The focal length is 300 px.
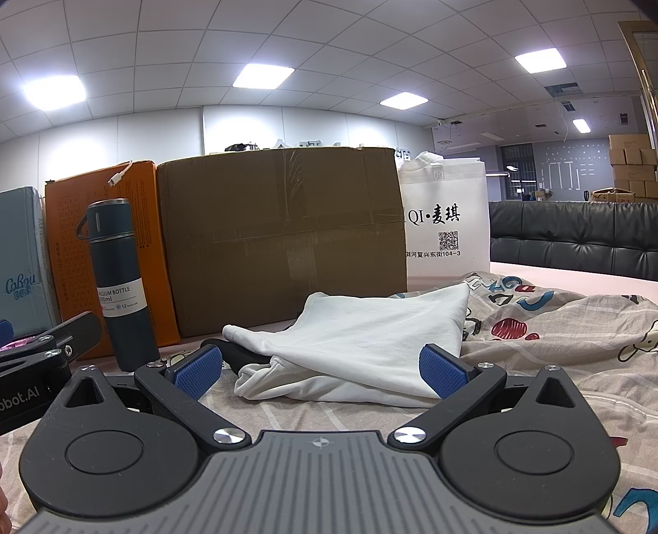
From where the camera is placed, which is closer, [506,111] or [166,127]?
[166,127]

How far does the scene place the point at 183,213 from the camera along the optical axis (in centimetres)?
43.2

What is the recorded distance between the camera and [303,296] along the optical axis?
51.3 cm

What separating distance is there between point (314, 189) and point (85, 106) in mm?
3637

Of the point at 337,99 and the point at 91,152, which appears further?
the point at 337,99

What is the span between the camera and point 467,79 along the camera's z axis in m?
3.14

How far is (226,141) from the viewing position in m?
3.67

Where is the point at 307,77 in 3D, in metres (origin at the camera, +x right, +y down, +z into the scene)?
(-0.146, -2.372, 3.162)

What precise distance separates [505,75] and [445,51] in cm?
112.6

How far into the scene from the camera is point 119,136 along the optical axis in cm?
294.9

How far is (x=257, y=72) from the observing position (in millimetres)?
2849

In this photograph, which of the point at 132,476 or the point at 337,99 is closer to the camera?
the point at 132,476

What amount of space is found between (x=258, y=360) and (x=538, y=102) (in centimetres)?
562.3

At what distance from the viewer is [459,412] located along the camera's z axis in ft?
0.21

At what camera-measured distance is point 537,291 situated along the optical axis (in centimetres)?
36.1

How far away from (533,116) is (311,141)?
3.94 meters

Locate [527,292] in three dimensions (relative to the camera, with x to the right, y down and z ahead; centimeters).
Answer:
(31.0, 2.8, 38.1)

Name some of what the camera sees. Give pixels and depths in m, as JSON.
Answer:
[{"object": "white garment", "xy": [362, 345], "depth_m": 0.294}, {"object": "black sofa", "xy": [575, 238], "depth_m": 1.138}, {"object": "white tote bag", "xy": [446, 221], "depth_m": 0.622}]
